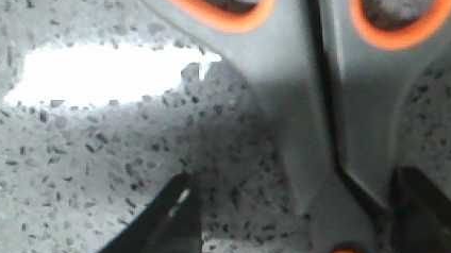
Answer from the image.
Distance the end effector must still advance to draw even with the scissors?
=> Around 8 mm.
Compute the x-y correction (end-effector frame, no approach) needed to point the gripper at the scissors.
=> Right by 7 mm and up by 29 mm.
